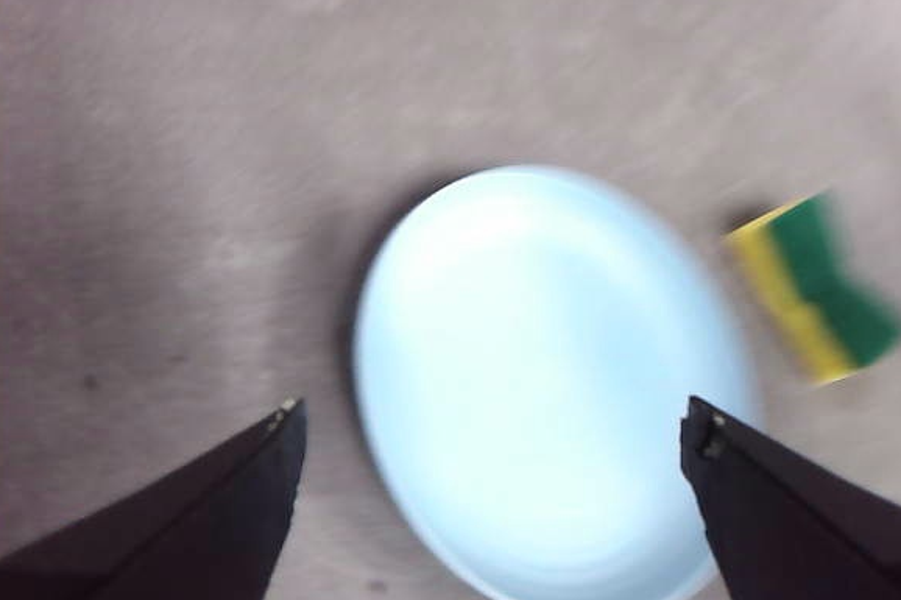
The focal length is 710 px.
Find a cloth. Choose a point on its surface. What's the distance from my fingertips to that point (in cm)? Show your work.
Where the fingertips would meet: pixel (494, 423), depth: about 13.3 cm
Cloth: pixel (819, 284), depth: about 40.9 cm
Ahead = object depth - fingertip depth = 40.9 - 13.3 = 27.6 cm
Right of the fingertips: about 18.6 cm
Down from the fingertips: about -2.5 cm
Total distance = sqrt(ahead^2 + right^2 + down^2) = sqrt(27.6^2 + 18.6^2 + (-2.5)^2) = 33.4 cm
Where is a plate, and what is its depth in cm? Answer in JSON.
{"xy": [554, 390], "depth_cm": 33.0}
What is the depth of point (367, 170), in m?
0.334
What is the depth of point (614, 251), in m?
0.369
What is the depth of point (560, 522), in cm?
30.5
